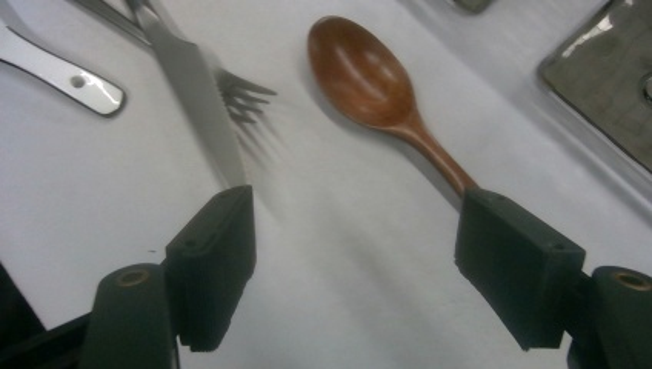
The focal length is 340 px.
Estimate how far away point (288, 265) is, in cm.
15.8
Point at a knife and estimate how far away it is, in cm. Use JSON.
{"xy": [182, 62], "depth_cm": 16.7}
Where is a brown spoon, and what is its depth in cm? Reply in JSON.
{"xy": [360, 74], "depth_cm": 16.1}
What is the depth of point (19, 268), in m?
0.15
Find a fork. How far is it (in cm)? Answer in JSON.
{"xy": [240, 91], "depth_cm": 17.6}
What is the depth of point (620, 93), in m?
0.17
